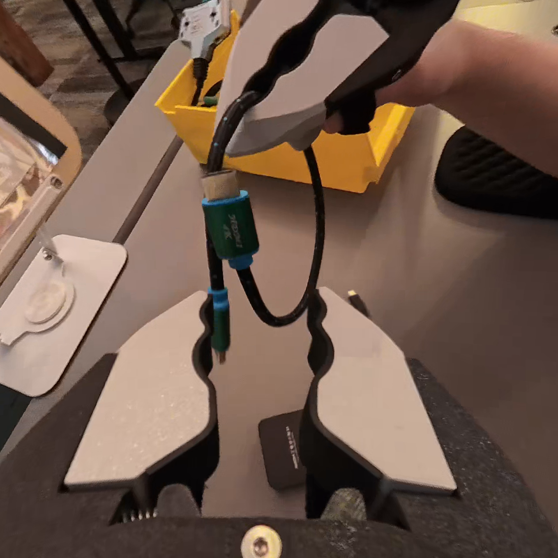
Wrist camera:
Between the point at 378,99 and the point at 464,497, the one more in the foreground is the point at 464,497.
From the viewpoint of this photo, the point at 58,443 is 0.063 m away.
The point at 552,133 and the point at 294,214 differ in depth, and the closer of them is the point at 552,133.
Measured in 3D, the distance from the point at 552,133 to the point at 371,489 is 0.345 m.
Measured point to point, the point at 294,214 and the point at 500,118 are 0.225 m apart.
As far as I can tell, the point at 500,118 is 0.285 m from the camera.
The point at 371,489 appears at a camera distance of 0.060 m.
